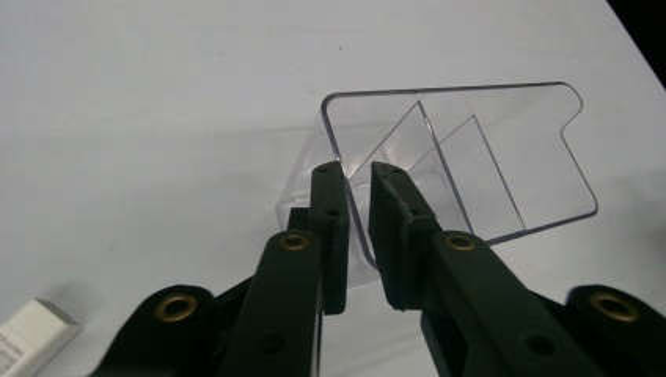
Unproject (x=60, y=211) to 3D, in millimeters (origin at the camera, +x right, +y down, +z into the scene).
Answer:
(-135, 11, 167)

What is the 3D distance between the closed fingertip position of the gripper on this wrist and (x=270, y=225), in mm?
97

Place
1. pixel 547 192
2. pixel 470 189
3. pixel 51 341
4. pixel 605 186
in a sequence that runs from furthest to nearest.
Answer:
pixel 605 186 > pixel 547 192 > pixel 470 189 > pixel 51 341

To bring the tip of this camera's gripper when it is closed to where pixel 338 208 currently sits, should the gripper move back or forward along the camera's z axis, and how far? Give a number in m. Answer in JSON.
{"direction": "back", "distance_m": 0.025}

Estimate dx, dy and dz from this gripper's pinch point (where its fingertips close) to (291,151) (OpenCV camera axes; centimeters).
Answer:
(-3.6, -2.6, 10.5)

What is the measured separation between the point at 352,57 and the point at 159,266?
0.639 feet

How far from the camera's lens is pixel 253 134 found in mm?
213

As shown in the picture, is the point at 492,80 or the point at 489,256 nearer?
the point at 489,256

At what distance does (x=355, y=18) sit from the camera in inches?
10.86

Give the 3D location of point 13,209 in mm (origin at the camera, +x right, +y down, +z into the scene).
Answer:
(-152, 10, 161)

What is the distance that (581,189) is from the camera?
0.286 metres

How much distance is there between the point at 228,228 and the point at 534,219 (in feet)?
0.730

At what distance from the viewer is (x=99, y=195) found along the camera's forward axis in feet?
0.573

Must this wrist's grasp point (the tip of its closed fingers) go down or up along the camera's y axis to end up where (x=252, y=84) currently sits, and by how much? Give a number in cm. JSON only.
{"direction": "up", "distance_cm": 7.1}

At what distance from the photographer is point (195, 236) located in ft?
0.596

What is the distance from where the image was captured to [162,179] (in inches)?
7.35

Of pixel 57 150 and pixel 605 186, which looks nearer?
pixel 57 150

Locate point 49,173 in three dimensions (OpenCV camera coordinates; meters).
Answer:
(-0.144, -0.008, 0.171)

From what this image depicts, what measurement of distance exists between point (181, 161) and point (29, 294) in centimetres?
9.1

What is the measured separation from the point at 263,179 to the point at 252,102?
0.177ft

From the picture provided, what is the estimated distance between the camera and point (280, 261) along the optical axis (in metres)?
0.068

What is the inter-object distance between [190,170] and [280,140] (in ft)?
0.186

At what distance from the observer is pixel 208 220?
0.186m

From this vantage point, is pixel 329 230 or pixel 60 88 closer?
pixel 329 230

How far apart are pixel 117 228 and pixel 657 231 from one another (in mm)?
413

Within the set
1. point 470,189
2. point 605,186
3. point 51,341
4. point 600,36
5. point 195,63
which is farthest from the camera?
point 600,36

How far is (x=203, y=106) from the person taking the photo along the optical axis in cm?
21.0
